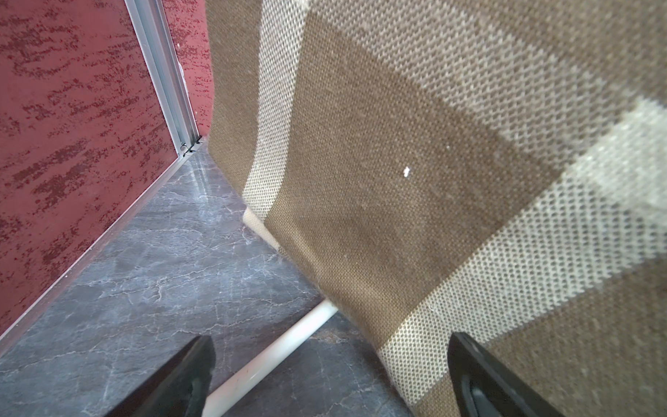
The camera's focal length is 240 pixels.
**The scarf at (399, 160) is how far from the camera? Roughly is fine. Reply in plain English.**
About 106 millimetres.

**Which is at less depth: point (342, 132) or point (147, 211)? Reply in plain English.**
Point (342, 132) is nearer the lens.

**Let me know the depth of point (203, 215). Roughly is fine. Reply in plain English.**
Point (203, 215) sits about 287 millimetres away.

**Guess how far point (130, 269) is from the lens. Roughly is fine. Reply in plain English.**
Somewhere near 228 millimetres.

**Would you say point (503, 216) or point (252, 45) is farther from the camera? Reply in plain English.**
Point (252, 45) is deeper.

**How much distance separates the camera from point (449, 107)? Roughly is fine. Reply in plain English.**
Roughly 86 millimetres from the viewpoint.

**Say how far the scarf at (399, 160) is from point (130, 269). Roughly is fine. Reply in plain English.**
Roughly 262 millimetres.

